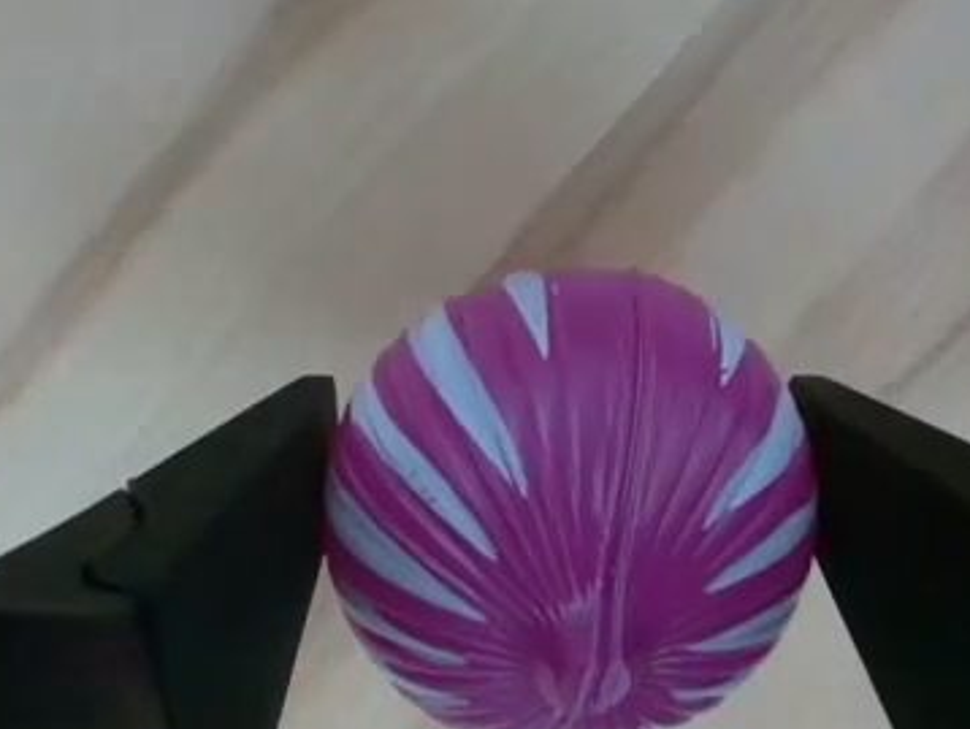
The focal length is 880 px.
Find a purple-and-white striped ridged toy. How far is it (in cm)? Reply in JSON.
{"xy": [573, 481], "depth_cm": 8.3}
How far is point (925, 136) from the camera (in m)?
0.138
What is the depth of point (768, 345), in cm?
14.6
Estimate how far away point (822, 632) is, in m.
0.167
